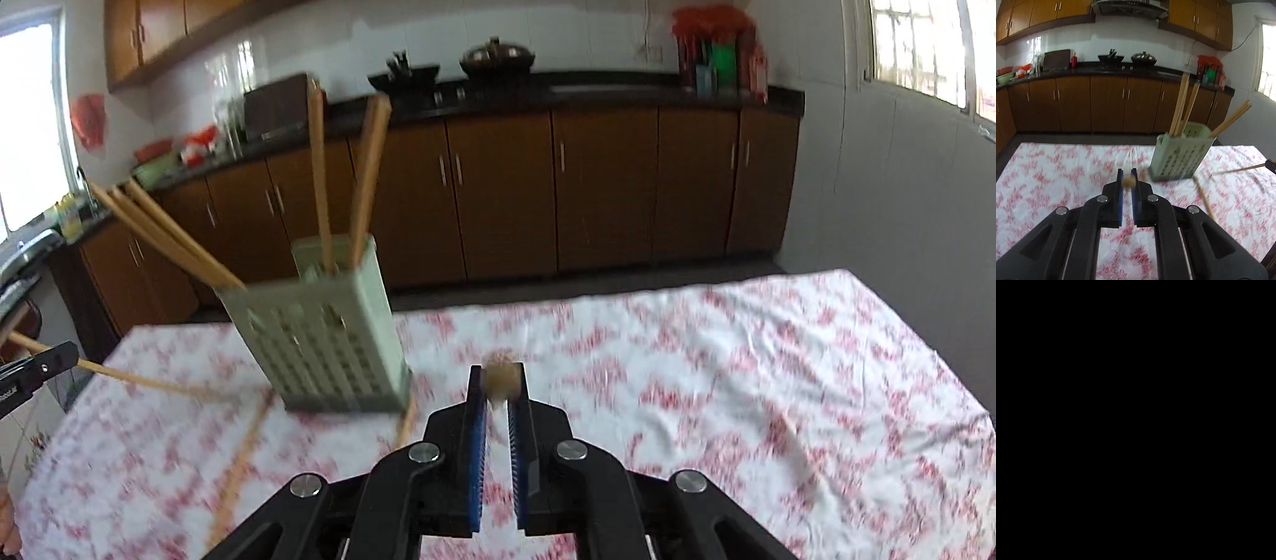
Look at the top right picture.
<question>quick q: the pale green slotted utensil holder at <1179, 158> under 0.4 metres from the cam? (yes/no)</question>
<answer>yes</answer>
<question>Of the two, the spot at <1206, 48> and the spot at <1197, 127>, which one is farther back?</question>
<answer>the spot at <1206, 48></answer>
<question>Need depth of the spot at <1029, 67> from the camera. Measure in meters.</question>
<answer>about 1.28 metres</answer>
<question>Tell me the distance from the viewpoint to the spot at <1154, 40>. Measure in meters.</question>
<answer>about 1.51 metres</answer>
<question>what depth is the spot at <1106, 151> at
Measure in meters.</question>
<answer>about 0.41 metres</answer>
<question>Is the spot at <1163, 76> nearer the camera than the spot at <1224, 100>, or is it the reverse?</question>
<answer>the spot at <1163, 76></answer>
